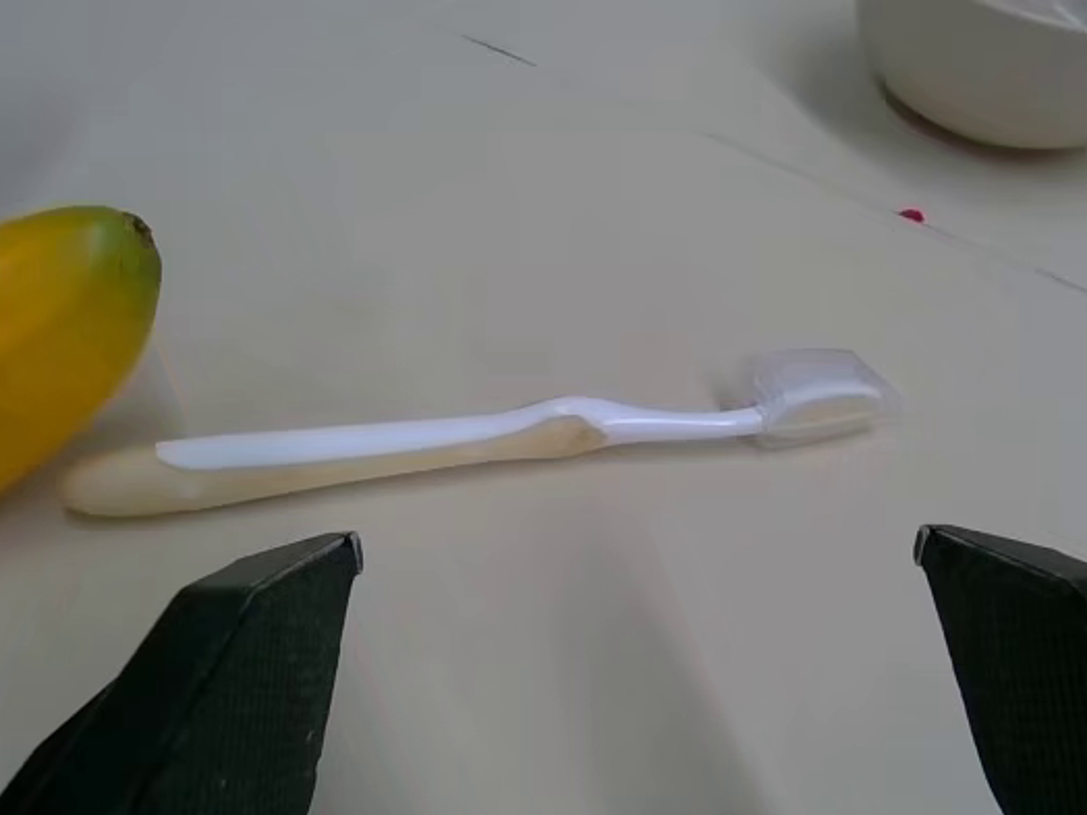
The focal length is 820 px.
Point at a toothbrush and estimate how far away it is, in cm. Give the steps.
Position in the image: (476, 436)
Edges: (65, 501), (887, 385)
Apparent span = √((887 − 65)² + (501 − 385)²) = 830 px
Real span ≈ 18.3 cm
Distance = focal length × real span / apparent span = 820 × 18.3 / 830 = 18.1 cm
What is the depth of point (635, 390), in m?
0.206
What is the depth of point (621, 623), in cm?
16.7
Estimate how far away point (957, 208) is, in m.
0.270
